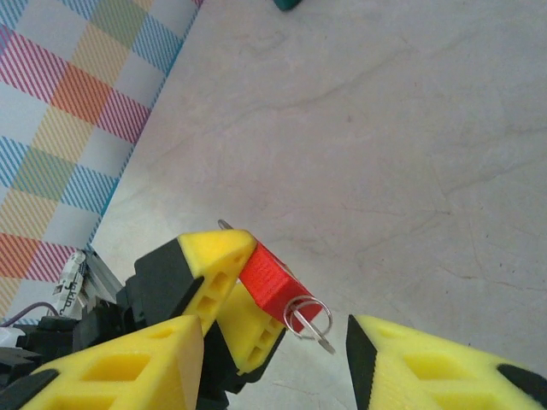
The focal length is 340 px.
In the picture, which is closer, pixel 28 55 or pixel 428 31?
pixel 428 31

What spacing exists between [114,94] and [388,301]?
2.208ft

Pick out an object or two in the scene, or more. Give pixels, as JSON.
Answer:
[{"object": "key", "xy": [318, 331]}]

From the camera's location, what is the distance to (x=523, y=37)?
28.3 centimetres

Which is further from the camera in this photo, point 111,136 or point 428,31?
point 111,136

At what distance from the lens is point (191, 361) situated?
0.270 ft

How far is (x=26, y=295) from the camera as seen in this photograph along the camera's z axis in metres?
0.69

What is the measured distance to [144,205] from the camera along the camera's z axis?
609 mm

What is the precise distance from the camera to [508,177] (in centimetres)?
25.9

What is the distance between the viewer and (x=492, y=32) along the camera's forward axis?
0.988 feet

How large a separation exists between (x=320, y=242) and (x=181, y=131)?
372mm

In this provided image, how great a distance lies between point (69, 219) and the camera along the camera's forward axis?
70.8 cm

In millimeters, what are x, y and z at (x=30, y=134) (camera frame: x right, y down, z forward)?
(-447, -134, 622)

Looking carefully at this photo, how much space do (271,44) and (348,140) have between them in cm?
24.2

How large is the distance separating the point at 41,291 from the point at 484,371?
84.8 cm

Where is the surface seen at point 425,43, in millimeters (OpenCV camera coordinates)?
(160, -166, 341)

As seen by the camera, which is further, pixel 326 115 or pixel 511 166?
pixel 326 115

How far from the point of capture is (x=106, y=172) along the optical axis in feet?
2.40
